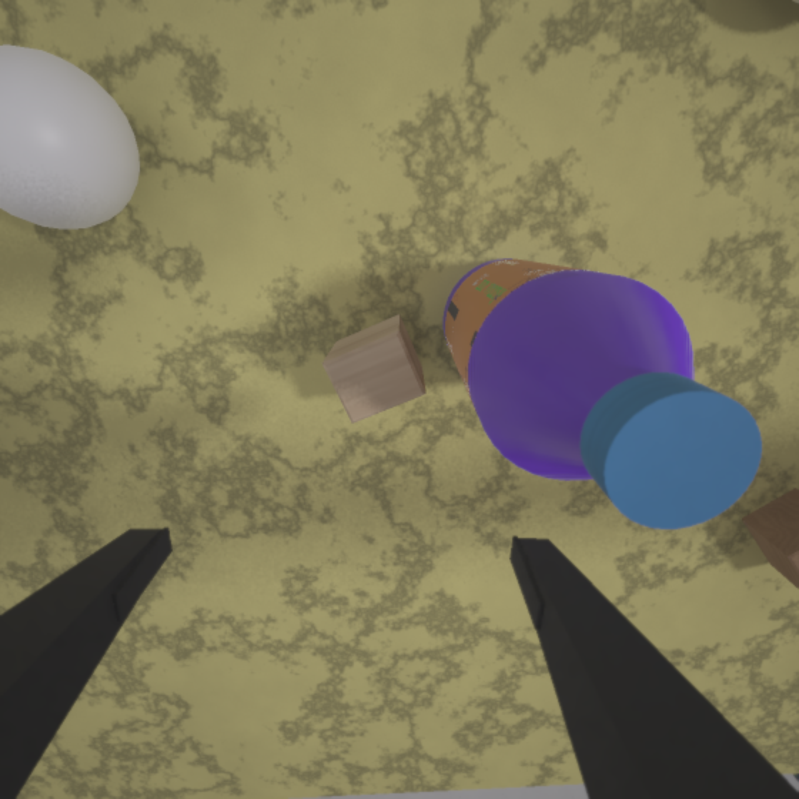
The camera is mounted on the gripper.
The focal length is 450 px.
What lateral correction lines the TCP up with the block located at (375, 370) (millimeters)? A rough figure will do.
right 4
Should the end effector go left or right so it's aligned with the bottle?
right
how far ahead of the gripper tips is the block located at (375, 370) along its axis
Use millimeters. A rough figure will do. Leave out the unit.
107
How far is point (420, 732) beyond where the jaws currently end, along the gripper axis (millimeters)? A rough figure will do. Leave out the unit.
155
